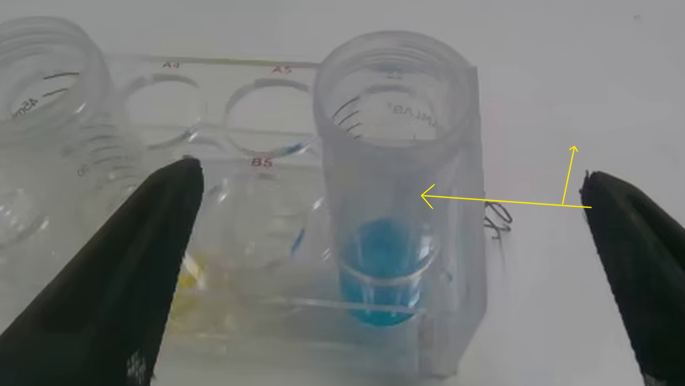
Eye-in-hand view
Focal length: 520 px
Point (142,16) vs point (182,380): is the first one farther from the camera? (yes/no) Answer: yes
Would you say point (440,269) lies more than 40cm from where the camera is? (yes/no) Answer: no
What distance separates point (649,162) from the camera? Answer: 23.1cm
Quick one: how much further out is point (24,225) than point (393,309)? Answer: 4.8cm
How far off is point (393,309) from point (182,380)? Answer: 8.6cm
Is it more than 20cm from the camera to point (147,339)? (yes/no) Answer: no
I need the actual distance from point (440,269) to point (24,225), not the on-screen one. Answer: 16.9cm
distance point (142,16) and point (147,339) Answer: 25.4cm
